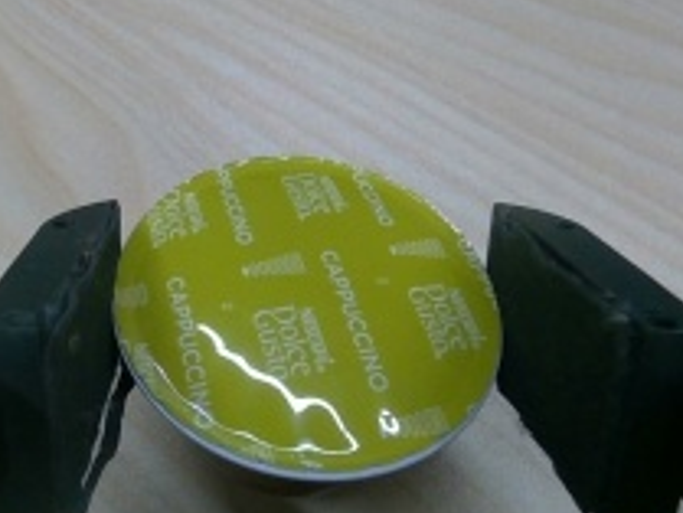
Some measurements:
> Let me know the depth of the glossy yellow-green foil lid seen at (305, 308).
About 3.2 inches
> Point (83, 344) and point (570, 17): which is further from the camera?
Point (570, 17)
> Where along the depth axis is point (429, 256), counting from the camera?
About 3.5 inches
> Which lies at a shorter distance from the camera: point (475, 426) or point (233, 21)?
Point (475, 426)
